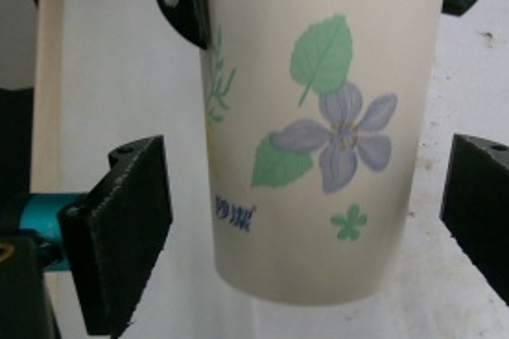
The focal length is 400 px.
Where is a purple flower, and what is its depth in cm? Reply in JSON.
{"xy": [349, 140], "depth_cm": 7.5}
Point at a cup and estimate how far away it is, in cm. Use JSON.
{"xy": [314, 30], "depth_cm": 6.8}
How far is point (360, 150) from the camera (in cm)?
7.6
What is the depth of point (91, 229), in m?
0.066
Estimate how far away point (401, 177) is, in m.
0.083
